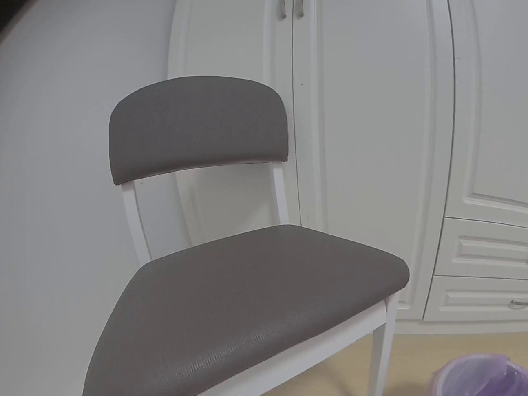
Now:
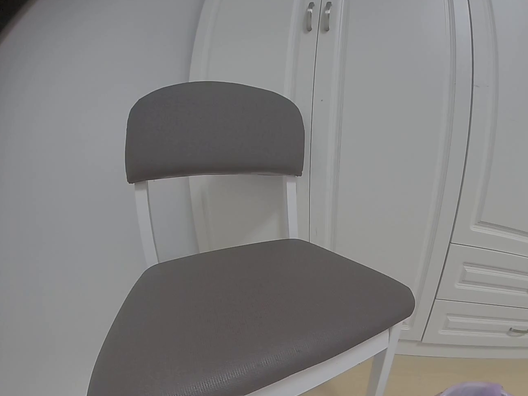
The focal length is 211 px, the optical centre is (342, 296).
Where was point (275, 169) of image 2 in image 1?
[260, 157]
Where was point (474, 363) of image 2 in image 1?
[477, 338]
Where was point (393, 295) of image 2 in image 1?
[387, 267]
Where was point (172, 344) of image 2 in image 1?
[165, 329]
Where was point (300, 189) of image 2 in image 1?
[287, 175]
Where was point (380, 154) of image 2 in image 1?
[365, 133]
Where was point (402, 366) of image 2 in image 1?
[405, 346]
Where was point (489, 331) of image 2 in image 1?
[490, 305]
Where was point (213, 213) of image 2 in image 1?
[203, 208]
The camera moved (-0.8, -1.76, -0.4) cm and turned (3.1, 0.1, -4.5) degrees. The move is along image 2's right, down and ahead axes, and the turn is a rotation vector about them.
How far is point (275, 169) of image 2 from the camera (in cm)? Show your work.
Same point in image 1: (260, 157)
Lens distortion: too large to triangulate
Estimated depth ≈ 42.6 cm
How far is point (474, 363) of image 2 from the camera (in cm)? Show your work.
Same point in image 1: (477, 338)
Lens distortion: too large to triangulate
Estimated depth ≈ 74.3 cm
